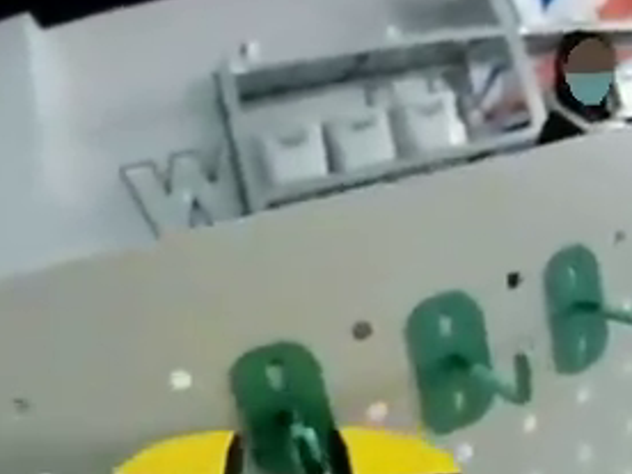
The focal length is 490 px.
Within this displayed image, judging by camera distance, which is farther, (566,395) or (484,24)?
(484,24)

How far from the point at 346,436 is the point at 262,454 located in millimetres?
40

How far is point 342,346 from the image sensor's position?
135 millimetres

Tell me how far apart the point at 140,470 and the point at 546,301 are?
5.06 inches

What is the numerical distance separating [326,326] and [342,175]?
1.980 metres

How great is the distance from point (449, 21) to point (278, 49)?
44.61 inches

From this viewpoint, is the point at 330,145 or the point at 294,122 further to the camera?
the point at 294,122

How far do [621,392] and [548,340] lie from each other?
0.164 ft

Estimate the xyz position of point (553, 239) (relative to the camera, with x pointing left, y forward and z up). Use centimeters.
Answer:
(-7.8, 14.7, -0.2)

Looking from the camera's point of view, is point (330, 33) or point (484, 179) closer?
point (484, 179)

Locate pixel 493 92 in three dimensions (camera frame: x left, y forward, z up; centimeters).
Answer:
(-109.5, 274.3, 85.8)

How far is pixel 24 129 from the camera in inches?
83.03

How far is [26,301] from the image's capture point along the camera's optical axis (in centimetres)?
11.8

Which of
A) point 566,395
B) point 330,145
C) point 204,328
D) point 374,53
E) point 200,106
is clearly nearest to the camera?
point 204,328

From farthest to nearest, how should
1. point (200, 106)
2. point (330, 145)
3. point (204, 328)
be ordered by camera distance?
point (200, 106) → point (330, 145) → point (204, 328)

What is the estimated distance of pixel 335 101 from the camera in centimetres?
264.2

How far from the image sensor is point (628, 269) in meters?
0.154

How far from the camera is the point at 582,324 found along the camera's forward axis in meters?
0.150

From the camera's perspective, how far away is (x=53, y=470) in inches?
4.71

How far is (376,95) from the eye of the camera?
2729mm

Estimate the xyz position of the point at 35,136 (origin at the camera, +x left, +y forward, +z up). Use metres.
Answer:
(1.408, 2.124, 0.492)

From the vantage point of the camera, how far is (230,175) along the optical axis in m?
2.557
